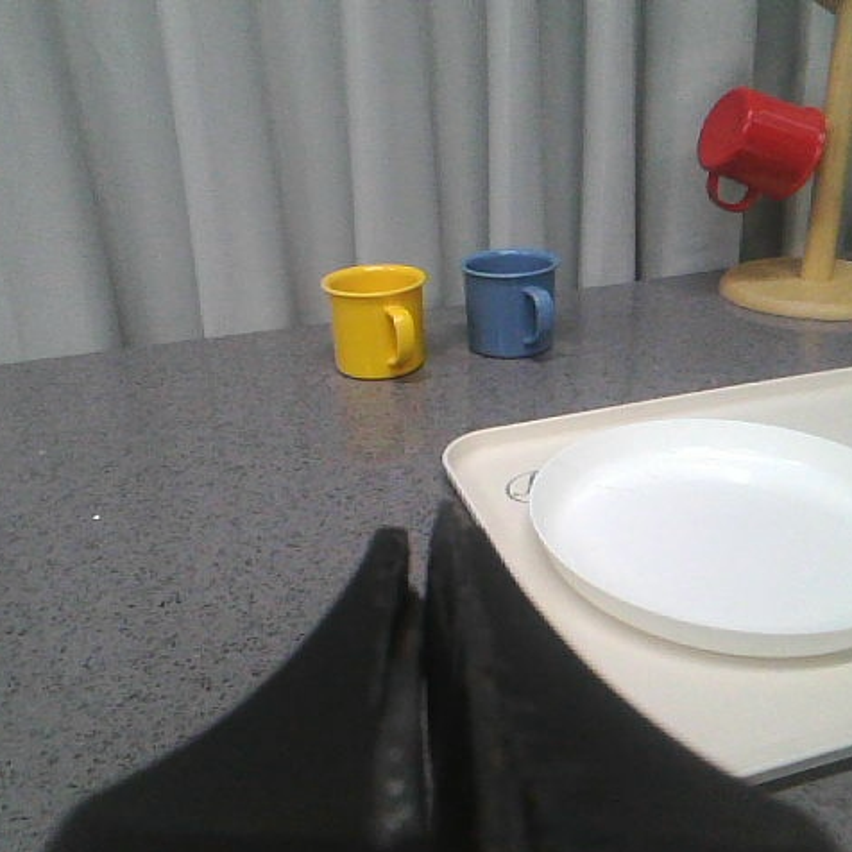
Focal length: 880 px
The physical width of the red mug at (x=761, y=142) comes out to 91 mm.
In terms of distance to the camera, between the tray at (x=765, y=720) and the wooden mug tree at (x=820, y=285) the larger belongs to the wooden mug tree.
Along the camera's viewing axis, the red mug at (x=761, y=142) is 670 mm out.
